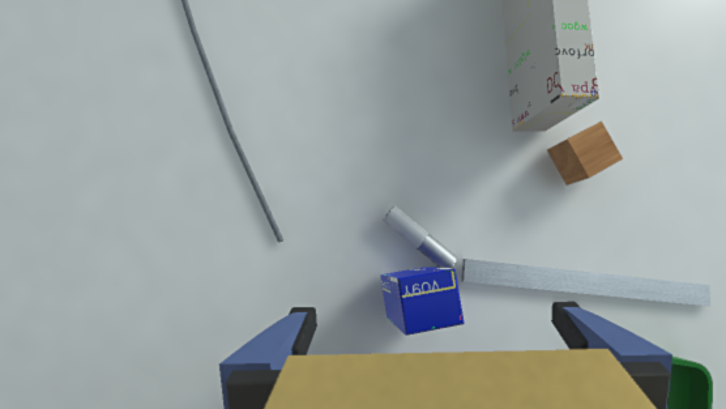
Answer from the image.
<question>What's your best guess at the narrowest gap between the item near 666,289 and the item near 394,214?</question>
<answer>5 mm</answer>
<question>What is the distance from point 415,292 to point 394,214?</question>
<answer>63 mm</answer>
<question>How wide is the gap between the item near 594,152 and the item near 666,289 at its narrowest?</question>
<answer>49 mm</answer>
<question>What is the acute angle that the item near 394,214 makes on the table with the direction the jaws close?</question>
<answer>40 degrees</answer>
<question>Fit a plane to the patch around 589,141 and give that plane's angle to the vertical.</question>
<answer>90 degrees</answer>
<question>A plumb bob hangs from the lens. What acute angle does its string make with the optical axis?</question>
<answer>8 degrees</answer>
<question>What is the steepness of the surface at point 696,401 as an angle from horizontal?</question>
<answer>89 degrees</answer>
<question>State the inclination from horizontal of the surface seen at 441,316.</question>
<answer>0 degrees</answer>
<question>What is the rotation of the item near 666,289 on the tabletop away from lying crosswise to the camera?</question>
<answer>7 degrees</answer>
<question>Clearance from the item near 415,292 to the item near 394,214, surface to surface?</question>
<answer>4 mm</answer>
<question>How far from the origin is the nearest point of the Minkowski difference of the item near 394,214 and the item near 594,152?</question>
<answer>82 mm</answer>
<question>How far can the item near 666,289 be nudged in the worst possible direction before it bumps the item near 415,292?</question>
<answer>19 mm</answer>
